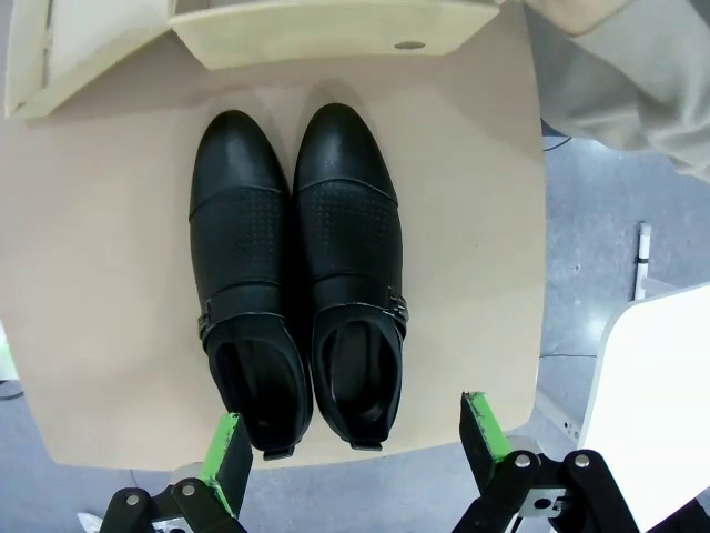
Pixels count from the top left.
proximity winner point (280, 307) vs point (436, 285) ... point (280, 307)
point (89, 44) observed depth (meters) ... 0.308
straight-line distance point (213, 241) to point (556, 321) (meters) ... 1.250
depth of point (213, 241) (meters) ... 0.279
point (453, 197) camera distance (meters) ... 0.333
